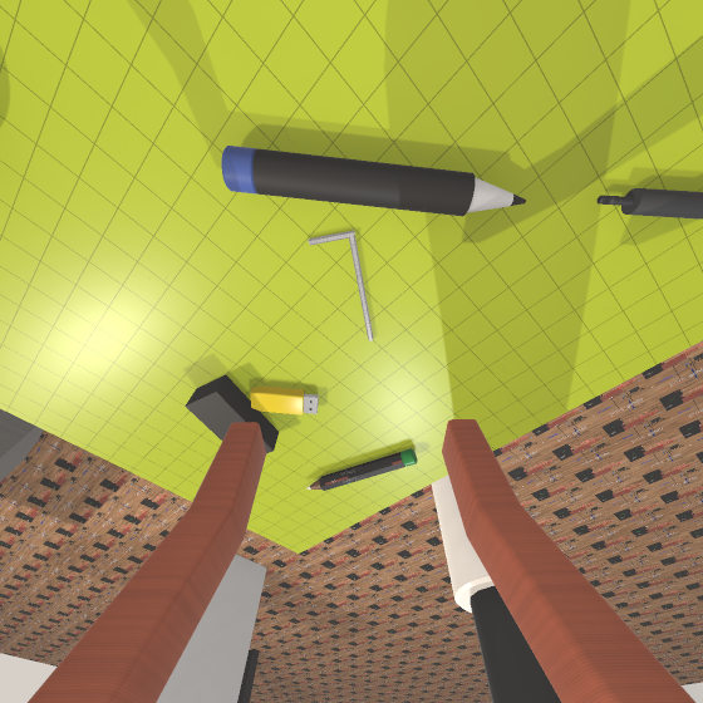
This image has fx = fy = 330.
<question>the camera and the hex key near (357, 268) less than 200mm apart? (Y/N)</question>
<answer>Y</answer>
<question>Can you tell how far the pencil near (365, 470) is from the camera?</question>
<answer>Estimated at 239mm.</answer>
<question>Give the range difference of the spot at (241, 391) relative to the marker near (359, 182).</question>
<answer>Something like 82mm.</answer>
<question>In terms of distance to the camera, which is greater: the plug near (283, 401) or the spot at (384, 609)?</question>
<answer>The spot at (384, 609) sits farther back.</answer>
